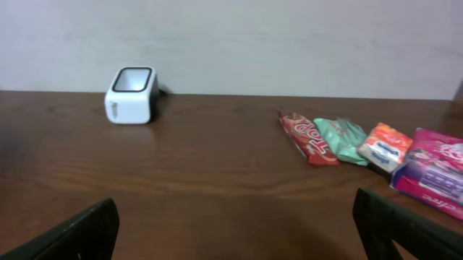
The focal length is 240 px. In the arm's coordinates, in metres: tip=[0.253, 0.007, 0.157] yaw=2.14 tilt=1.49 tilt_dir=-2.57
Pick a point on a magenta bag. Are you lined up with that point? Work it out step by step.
Magenta bag: pixel (434, 173)
Where the gripper would land if lowered straight down: below the picture
Gap right in the picture ≈ 0.254 m
Gap up in the picture ≈ 0.164 m
Picture right, in the arm's axes = (cos(yaw), sin(yaw)) = (cos(2.14), sin(2.14)) = (-0.539, 0.842)
Picture up, in the arm's axes = (-sin(yaw), cos(yaw)) = (-0.842, -0.539)
Move = gap right · picture right + gap up · picture up = 0.254 · (-0.539, 0.842) + 0.164 · (-0.842, -0.539) = (-0.275, 0.125) m
New position = tip + move = (0.253, 0.007) + (-0.275, 0.125) = (-0.022, 0.132) m
Distance to move = √((-0.275)² + 0.125²) = 0.302 m
Lined up (within 0.02 m)? 0.302 ≥ 0.02, so no
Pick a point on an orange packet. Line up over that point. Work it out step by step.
Orange packet: pixel (385, 146)
Where the gripper would land if lowered straight down: below the picture
Gap right in the picture ≈ 0.222 m
Gap up in the picture ≈ 0.215 m
Picture right, in the arm's axes = (cos(yaw), sin(yaw)) = (cos(2.14), sin(2.14)) = (-0.539, 0.842)
Picture up, in the arm's axes = (-sin(yaw), cos(yaw)) = (-0.842, -0.539)
Move = gap right · picture right + gap up · picture up = 0.222 · (-0.539, 0.842) + 0.215 · (-0.842, -0.539) = (-0.301, 0.071) m
New position = tip + move = (0.253, 0.007) + (-0.301, 0.071) = (-0.048, 0.078) m
Distance to move = √((-0.301)² + 0.071²) = 0.309 m
Lined up already (within 0.02 m)? 0.309 ≥ 0.02, so no
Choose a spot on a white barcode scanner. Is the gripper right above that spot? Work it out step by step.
White barcode scanner: pixel (132, 95)
Where the gripper would land if lowered straight down: below the picture
Gap right in the picture ≈ -0.194 m
Gap up in the picture ≈ 0.364 m
Picture right, in the arm's axes = (cos(yaw), sin(yaw)) = (cos(2.14), sin(2.14)) = (-0.539, 0.842)
Picture up, in the arm's axes = (-sin(yaw), cos(yaw)) = (-0.842, -0.539)
Move = gap right · picture right + gap up · picture up = -0.194 · (-0.539, 0.842) + 0.364 · (-0.842, -0.539) = (-0.202, -0.360) m
New position = tip + move = (0.253, 0.007) + (-0.202, -0.360) = (0.051, -0.353) m
Distance to move = √((-0.202)² + (-0.360)²) = 0.413 m
Lined up (within 0.02 m)? 0.413 ≥ 0.02, so no
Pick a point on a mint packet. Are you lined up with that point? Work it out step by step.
Mint packet: pixel (343, 139)
Where the gripper would land if lowered straight down: below the picture
Gap right in the picture ≈ 0.190 m
Gap up in the picture ≈ 0.270 m
Picture right, in the arm's axes = (cos(yaw), sin(yaw)) = (cos(2.14), sin(2.14)) = (-0.539, 0.842)
Picture up, in the arm's axes = (-sin(yaw), cos(yaw)) = (-0.842, -0.539)
Move = gap right · picture right + gap up · picture up = 0.190 · (-0.539, 0.842) + 0.270 · (-0.842, -0.539) = (-0.330, 0.014) m
New position = tip + move = (0.253, 0.007) + (-0.330, 0.014) = (-0.077, 0.021) m
Distance to move = √((-0.330)² + 0.014²) = 0.330 m
Lined up (within 0.02 m)? 0.330 ≥ 0.02, so no
